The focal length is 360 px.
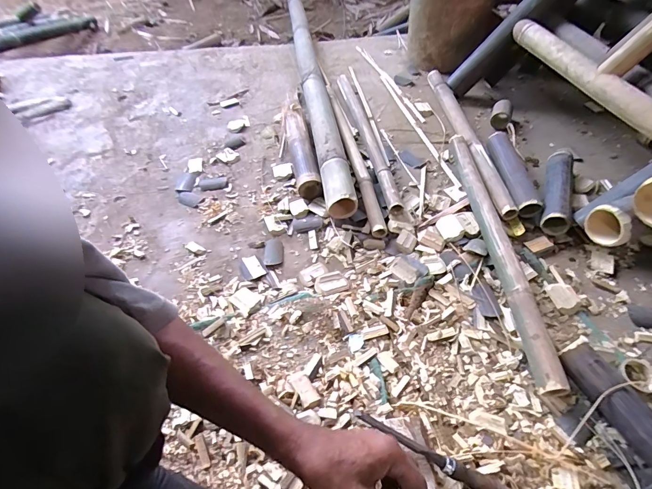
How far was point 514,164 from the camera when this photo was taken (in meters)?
0.85

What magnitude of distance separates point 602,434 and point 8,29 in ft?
7.96

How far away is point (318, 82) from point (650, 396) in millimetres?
1049

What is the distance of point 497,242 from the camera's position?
0.71 meters

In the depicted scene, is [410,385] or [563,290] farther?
[563,290]

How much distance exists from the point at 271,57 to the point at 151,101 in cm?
46.4

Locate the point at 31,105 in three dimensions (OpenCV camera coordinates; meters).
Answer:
(-0.925, -0.436, 1.123)

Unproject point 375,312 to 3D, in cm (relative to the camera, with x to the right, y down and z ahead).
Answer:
(9.2, 12.7, 66.6)

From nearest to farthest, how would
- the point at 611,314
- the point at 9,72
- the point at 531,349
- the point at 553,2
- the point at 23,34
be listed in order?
the point at 531,349, the point at 611,314, the point at 553,2, the point at 9,72, the point at 23,34

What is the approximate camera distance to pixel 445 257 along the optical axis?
739 millimetres

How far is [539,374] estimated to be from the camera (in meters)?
0.55

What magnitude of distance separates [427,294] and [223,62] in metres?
1.14

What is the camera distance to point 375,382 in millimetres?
589

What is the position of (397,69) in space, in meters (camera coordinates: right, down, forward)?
(0.256, -0.628, 1.286)

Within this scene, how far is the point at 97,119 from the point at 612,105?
135.5 centimetres

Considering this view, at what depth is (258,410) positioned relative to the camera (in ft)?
1.12

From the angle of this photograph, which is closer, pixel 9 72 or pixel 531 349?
pixel 531 349

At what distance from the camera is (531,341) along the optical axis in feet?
1.90

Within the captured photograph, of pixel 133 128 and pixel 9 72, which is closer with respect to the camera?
pixel 133 128

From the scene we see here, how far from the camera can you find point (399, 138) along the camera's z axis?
3.308ft

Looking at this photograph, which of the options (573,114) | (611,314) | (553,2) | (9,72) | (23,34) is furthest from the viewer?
(23,34)

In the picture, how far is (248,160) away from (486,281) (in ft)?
2.17

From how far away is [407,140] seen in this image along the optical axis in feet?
3.28
